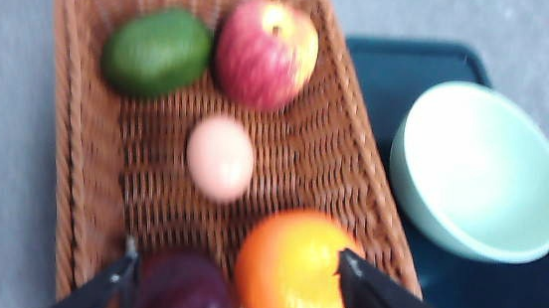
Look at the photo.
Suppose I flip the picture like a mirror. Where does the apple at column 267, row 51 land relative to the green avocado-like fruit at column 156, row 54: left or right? left
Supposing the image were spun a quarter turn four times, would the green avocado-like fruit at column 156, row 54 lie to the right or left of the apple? left
